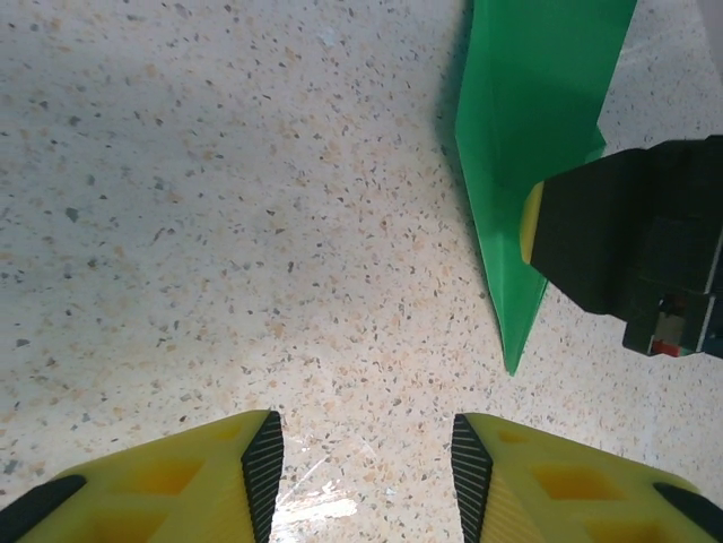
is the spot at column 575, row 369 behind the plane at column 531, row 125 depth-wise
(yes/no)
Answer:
yes
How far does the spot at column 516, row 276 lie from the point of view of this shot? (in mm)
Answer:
The distance between the lens and the spot at column 516, row 276 is 225mm.
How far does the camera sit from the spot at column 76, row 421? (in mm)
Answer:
The distance from the camera to the spot at column 76, row 421 is 133mm.
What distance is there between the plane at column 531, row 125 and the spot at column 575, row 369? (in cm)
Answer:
Measured in 3D, the distance from the plane at column 531, row 125 to the spot at column 575, row 369 is 14.6cm.
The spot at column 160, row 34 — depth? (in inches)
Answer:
The estimated depth of the spot at column 160, row 34 from the camera is 5.8in.
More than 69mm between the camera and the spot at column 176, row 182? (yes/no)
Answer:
yes
